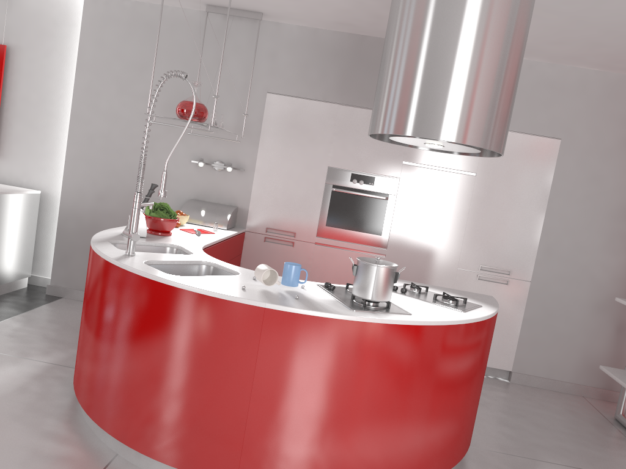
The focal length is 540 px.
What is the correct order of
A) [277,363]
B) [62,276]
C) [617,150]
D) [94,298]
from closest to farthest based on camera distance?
[277,363]
[94,298]
[617,150]
[62,276]

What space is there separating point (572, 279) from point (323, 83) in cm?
259

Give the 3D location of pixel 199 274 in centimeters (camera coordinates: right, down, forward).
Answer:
(-59, 21, 284)

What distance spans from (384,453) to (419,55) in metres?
1.73

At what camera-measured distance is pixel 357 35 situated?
4375 millimetres

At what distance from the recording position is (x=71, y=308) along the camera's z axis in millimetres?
4526

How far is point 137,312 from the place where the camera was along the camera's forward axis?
2.38 metres

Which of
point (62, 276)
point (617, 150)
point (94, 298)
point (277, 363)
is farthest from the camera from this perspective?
point (62, 276)

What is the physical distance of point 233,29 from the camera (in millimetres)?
4456

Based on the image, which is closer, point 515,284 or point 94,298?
point 94,298

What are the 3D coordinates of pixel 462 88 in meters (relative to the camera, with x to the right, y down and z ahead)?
(0.63, -0.61, 2.27)

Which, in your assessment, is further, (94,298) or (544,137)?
(544,137)

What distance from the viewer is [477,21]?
224 cm

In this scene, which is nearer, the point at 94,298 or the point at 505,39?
the point at 505,39

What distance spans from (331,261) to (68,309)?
2.21m

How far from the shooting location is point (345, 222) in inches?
178

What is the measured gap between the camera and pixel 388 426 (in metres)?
2.34

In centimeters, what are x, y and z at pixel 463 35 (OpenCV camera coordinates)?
(63, -83, 225)

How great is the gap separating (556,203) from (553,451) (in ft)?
6.41

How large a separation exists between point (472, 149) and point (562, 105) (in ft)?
7.33

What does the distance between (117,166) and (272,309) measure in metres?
3.02

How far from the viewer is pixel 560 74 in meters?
4.27

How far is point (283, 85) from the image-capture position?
176 inches
